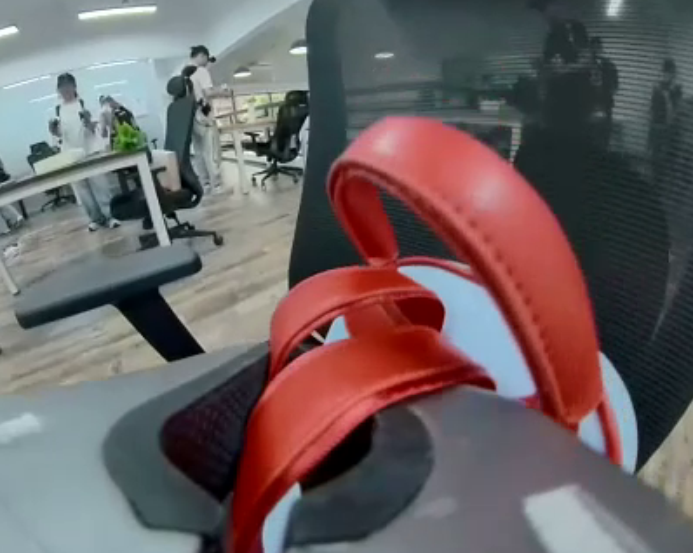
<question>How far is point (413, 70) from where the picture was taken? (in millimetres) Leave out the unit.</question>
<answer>222</answer>
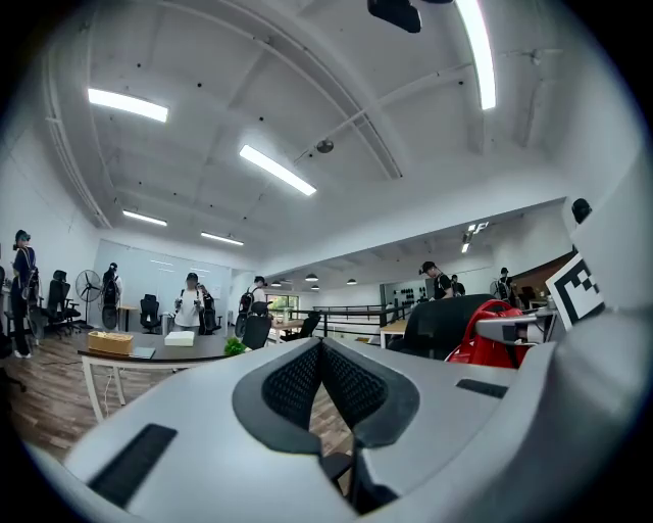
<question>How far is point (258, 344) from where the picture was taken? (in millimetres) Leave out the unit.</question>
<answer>1412</answer>
